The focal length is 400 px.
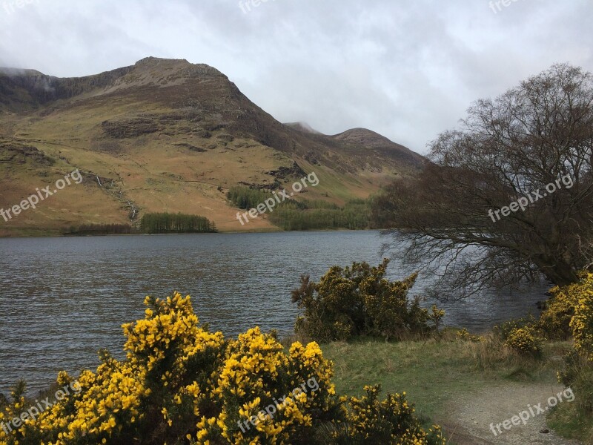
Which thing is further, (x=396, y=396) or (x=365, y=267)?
(x=365, y=267)

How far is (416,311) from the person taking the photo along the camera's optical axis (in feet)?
57.4

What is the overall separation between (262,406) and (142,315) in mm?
24823

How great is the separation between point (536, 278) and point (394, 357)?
13.9m

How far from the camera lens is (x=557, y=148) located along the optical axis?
17.0 m

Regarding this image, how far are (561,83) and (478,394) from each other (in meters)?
15.8

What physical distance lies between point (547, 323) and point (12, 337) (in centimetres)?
2708

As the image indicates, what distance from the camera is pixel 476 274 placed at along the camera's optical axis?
68.8 feet

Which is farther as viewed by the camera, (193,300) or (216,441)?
(193,300)

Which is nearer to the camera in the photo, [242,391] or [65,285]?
[242,391]

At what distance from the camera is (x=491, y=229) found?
19.9m

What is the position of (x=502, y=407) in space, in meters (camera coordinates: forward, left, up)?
(8.06, -4.15, -3.74)

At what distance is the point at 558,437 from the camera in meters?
6.64

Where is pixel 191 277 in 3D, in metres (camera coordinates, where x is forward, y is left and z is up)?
(43.91, 11.54, -6.07)

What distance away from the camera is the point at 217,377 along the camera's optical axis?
5023 millimetres

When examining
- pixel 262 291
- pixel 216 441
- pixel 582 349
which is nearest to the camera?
pixel 216 441

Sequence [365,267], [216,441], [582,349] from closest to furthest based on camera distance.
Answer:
[216,441] < [582,349] < [365,267]

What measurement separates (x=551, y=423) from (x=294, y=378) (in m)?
5.12

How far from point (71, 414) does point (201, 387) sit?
1811 millimetres

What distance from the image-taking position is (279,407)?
4.30m

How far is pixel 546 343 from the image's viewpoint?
12523 millimetres

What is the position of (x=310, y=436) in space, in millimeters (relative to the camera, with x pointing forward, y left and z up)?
(4676, -161, -2505)

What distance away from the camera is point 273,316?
2561cm
